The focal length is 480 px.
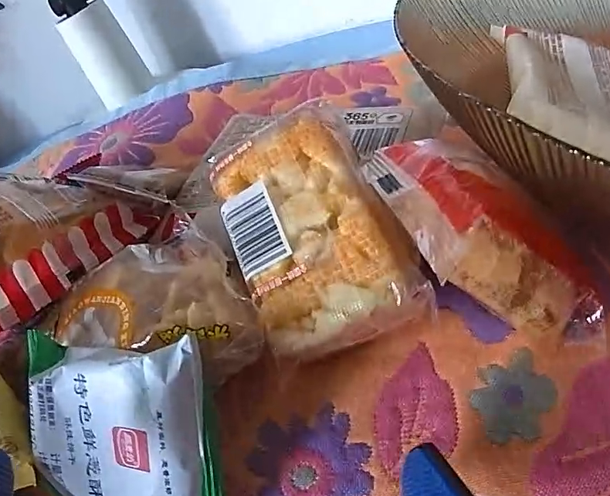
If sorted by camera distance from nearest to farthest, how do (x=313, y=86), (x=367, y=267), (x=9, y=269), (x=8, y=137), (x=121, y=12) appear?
(x=367, y=267), (x=9, y=269), (x=313, y=86), (x=121, y=12), (x=8, y=137)

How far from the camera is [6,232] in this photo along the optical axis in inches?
6.37

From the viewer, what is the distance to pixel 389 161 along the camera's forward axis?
15.2 cm

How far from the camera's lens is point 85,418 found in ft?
0.382

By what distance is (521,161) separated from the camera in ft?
0.406

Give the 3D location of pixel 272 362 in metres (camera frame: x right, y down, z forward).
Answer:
(-0.011, 0.041, 0.166)

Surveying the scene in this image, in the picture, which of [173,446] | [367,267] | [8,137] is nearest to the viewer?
[173,446]

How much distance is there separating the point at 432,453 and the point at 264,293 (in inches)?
2.73

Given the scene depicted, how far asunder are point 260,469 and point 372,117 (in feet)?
0.513

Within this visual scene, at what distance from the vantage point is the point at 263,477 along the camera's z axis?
0.135m

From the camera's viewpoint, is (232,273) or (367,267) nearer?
(367,267)

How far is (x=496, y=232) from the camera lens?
107mm

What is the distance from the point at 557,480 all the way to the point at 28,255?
19.6cm

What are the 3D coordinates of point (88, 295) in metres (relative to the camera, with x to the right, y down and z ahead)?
(-0.077, 0.016, 0.158)

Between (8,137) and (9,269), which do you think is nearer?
(9,269)

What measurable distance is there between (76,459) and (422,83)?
0.262 m

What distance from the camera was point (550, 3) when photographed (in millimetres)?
232

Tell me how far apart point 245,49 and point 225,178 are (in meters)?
0.309

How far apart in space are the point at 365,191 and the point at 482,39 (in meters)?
0.147

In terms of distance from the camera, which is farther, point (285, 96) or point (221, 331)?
point (285, 96)

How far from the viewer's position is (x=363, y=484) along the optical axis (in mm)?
126

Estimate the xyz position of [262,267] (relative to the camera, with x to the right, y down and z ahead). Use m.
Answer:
(-0.013, 0.006, 0.147)

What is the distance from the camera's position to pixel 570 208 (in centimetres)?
12.3
